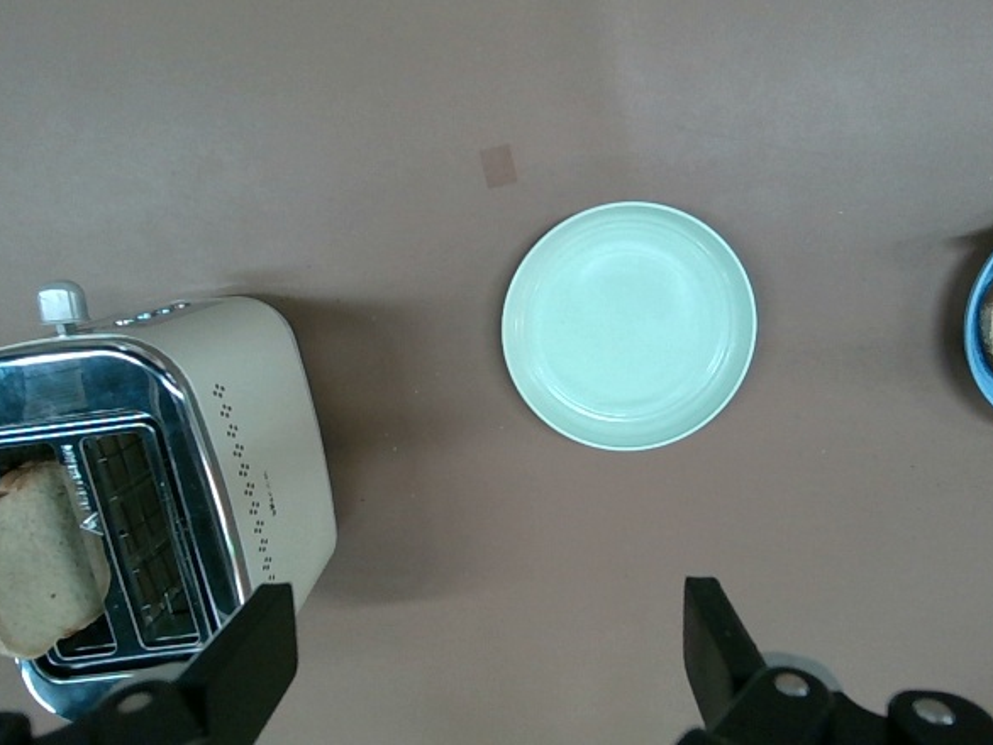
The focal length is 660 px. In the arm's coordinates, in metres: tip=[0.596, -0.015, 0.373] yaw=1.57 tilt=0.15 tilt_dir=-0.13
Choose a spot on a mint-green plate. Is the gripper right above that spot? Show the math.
Mint-green plate: pixel (629, 309)
Where the gripper would land: (531, 316)
Gap right in the image: about 0.078 m
Gap up in the image: about 0.004 m
Image right, in the arm's axes = (cos(yaw), sin(yaw)) = (cos(1.57), sin(1.57)) = (0.001, 1.000)
Image up, in the arm's axes = (-sin(yaw), cos(yaw)) = (-1.000, 0.001)
Move = gap right * image right + gap up * image up = 0.078 * (0.001, 1.000) + 0.004 * (-1.000, 0.001) = (-0.004, 0.078) m
New position = tip + move = (0.596, -0.015) + (-0.004, 0.078) = (0.592, 0.063) m
Length of the move = sqrt((-0.004)^2 + 0.078^2) = 0.078 m
Lined up (within 0.02 m)? 0.078 >= 0.02, so no
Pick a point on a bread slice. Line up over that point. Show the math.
Bread slice: pixel (46, 566)
Where the gripper would land: (531, 316)
Gap right in the image: about -0.277 m
Gap up in the image: about -0.108 m
Image right, in the arm's axes = (cos(yaw), sin(yaw)) = (cos(1.57), sin(1.57)) = (0.001, 1.000)
Image up, in the arm's axes = (-sin(yaw), cos(yaw)) = (-1.000, 0.001)
Move = gap right * image right + gap up * image up = -0.277 * (0.001, 1.000) + (-0.108) * (-1.000, 0.001) = (0.108, -0.277) m
New position = tip + move = (0.596, -0.015) + (0.108, -0.277) = (0.704, -0.292) m
Length of the move = sqrt(0.108^2 + (-0.277)^2) = 0.297 m
Lined up before the move (within 0.02 m)? 0.297 >= 0.02, so no
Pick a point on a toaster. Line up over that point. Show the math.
Toaster: pixel (175, 413)
Where the gripper would land: (531, 316)
Gap right in the image: about -0.195 m
Gap up in the image: about -0.020 m
Image right, in the arm's axes = (cos(yaw), sin(yaw)) = (cos(1.57), sin(1.57)) = (0.001, 1.000)
Image up, in the arm's axes = (-sin(yaw), cos(yaw)) = (-1.000, 0.001)
Move = gap right * image right + gap up * image up = -0.195 * (0.001, 1.000) + (-0.020) * (-1.000, 0.001) = (0.020, -0.195) m
New position = tip + move = (0.596, -0.015) + (0.020, -0.195) = (0.616, -0.210) m
Length of the move = sqrt(0.020^2 + (-0.195)^2) = 0.196 m
Lined up before the move (within 0.02 m)? 0.196 >= 0.02, so no
